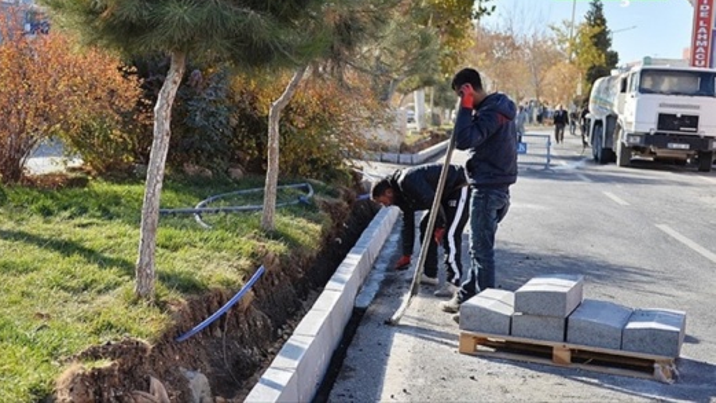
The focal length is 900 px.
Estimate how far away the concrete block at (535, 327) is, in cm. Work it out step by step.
Opposite edges: (511, 324), (565, 330)
Physical size ≈ 34.6 cm
Size in pixels = √((565 − 511)² + (330 − 324)²) = 54 px
Depth = focal length × physical size / size in pixels = 900 × 34.6 / 54 = 576.7 cm
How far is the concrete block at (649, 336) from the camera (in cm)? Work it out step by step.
Opposite edges: (622, 333), (685, 333)
Physical size ≈ 37.8 cm
Size in pixels = 685 − 622 = 63 px
Depth = focal length × physical size / size in pixels = 900 × 37.8 / 63 = 540.0 cm
